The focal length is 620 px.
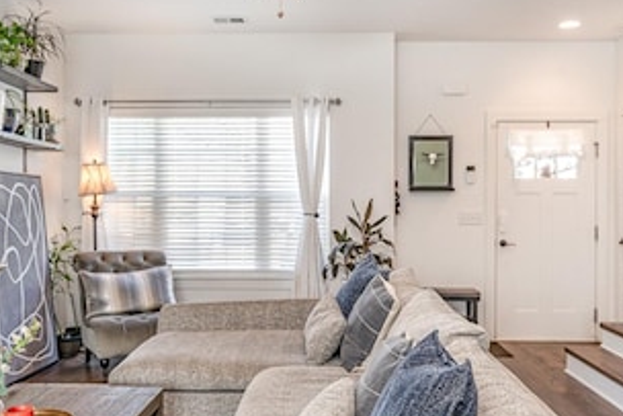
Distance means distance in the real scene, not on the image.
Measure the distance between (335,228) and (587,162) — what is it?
2.34 meters

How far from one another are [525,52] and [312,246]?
8.54 feet

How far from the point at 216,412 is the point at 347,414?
165cm

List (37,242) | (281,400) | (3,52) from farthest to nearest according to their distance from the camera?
(37,242) > (3,52) > (281,400)

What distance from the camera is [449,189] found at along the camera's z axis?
18.1 ft

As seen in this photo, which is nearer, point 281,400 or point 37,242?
point 281,400

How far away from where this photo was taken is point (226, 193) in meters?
5.42

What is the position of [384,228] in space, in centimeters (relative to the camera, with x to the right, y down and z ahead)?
(64, 17, 536)

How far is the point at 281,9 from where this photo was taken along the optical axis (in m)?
4.54

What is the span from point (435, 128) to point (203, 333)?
291 cm

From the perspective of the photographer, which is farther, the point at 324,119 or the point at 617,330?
the point at 324,119

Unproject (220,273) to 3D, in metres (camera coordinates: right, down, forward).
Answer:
(-0.77, 0.56, 5.42)

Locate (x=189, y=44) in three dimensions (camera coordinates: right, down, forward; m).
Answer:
(-1.05, -1.43, 5.45)

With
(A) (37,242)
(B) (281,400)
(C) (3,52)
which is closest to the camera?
(B) (281,400)

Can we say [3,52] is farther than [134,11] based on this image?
No

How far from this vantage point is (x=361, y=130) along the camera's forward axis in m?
5.36

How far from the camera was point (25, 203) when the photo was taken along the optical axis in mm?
4664

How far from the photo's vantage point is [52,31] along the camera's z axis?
525 centimetres

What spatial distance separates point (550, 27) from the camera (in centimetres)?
510

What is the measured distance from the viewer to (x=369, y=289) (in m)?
3.04

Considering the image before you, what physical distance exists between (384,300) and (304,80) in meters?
2.92

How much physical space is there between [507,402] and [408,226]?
420 cm

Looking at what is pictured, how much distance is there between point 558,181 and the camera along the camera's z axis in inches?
216
